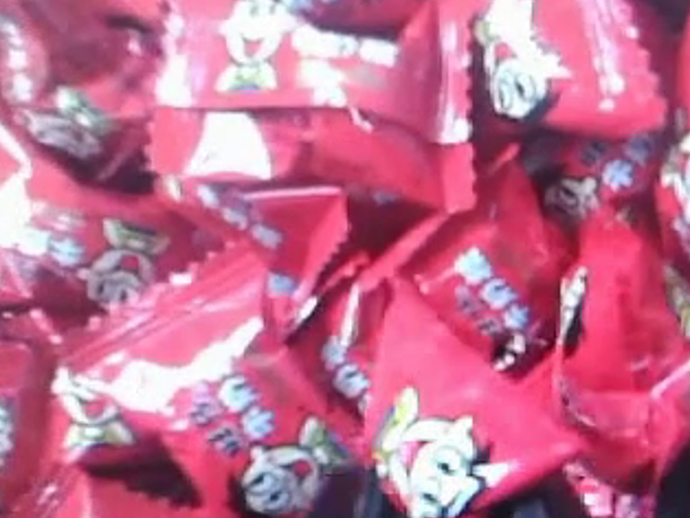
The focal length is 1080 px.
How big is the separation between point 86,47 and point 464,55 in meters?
0.054

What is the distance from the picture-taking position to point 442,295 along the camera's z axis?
150 mm

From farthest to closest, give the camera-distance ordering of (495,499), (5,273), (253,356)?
(5,273), (253,356), (495,499)

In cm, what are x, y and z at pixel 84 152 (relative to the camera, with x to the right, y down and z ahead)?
(-3.8, -1.6, 16.4)

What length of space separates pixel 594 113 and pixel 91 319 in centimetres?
7.8

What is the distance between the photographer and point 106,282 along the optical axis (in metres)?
0.168

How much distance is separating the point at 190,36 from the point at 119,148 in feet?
0.072

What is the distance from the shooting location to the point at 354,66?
0.442 ft

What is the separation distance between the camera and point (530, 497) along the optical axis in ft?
0.343

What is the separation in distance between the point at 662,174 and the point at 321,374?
5.3 cm

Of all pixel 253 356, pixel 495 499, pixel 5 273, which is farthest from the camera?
pixel 5 273

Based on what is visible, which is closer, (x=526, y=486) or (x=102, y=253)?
(x=526, y=486)

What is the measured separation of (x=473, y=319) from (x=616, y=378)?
3.7cm

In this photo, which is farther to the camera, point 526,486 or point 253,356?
point 253,356

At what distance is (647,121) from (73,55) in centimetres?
8.0

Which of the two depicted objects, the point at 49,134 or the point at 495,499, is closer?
the point at 495,499

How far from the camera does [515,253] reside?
0.145 metres

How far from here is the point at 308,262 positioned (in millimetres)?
155

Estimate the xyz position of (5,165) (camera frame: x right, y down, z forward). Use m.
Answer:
(-0.050, -0.014, 0.166)

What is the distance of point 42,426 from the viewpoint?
16.1 centimetres

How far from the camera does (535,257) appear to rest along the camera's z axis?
14.6 centimetres

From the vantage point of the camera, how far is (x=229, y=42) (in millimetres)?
146

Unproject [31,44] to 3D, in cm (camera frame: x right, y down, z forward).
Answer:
(-4.2, -2.9, 15.4)
